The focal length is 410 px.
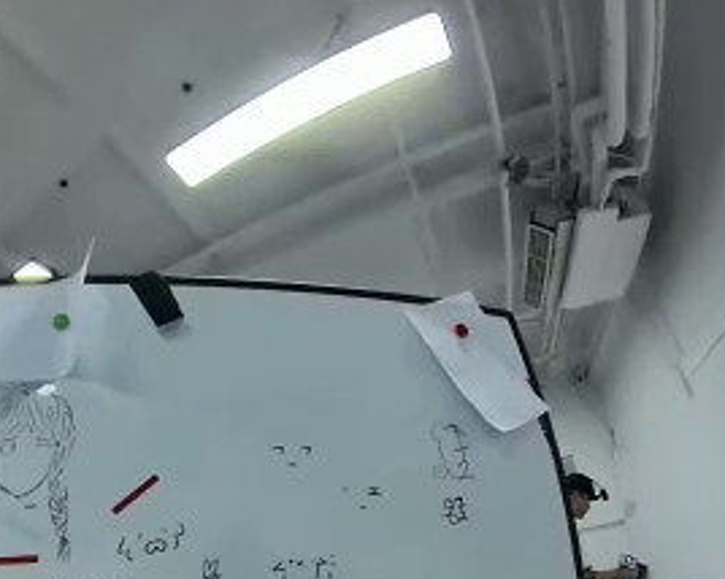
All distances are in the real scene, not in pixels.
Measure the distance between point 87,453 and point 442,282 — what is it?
335.3 centimetres

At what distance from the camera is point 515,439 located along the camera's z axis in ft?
2.584

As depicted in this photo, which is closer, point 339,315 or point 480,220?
point 339,315

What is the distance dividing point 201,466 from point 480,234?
3116 mm

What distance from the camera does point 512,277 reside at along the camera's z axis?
3.343 m

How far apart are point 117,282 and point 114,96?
2.130 meters

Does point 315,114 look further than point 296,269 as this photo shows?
No

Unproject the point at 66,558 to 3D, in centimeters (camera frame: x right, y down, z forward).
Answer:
(-34.9, 32.7, 33.6)

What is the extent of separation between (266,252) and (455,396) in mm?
2481

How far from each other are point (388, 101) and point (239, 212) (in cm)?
117.3

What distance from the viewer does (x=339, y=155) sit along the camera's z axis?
277.8 centimetres

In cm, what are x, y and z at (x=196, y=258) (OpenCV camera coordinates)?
(-118.4, -27.7, 294.2)

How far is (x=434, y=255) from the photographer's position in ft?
11.216

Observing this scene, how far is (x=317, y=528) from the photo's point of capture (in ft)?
1.693

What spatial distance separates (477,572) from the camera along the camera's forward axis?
0.581 meters

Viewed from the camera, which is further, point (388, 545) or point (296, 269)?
point (296, 269)

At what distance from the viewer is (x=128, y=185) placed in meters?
2.546

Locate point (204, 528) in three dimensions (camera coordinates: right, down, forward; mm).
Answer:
(-189, 311, 446)

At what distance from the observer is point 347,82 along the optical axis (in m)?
1.696

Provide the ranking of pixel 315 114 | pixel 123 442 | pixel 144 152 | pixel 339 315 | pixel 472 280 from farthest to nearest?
1. pixel 472 280
2. pixel 144 152
3. pixel 315 114
4. pixel 339 315
5. pixel 123 442

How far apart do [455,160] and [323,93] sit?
1383 mm

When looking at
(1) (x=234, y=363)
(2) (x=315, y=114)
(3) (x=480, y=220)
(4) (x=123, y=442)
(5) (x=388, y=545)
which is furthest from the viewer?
(3) (x=480, y=220)

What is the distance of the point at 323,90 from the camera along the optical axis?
5.570 ft
